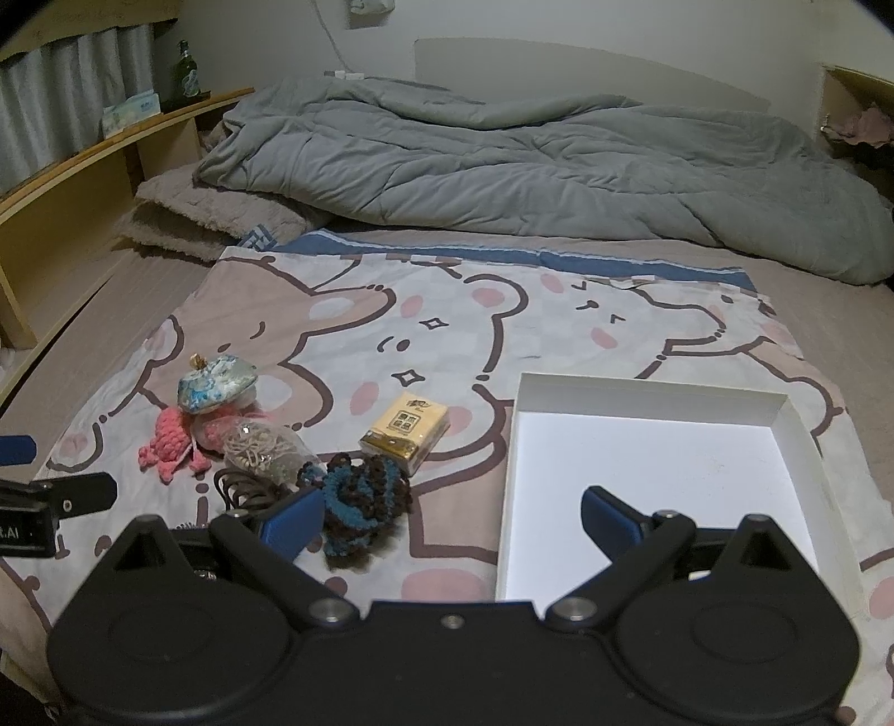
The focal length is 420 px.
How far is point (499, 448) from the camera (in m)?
0.385
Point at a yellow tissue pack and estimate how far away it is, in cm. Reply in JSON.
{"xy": [405, 432], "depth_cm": 36.8}
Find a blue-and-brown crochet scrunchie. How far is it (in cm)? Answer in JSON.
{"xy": [364, 497], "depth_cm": 30.0}
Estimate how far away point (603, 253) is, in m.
0.694
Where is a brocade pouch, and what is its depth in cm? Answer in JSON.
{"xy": [217, 382], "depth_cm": 35.3}
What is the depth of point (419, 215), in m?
0.749
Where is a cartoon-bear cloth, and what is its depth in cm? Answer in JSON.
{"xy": [447, 313], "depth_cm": 53.7}
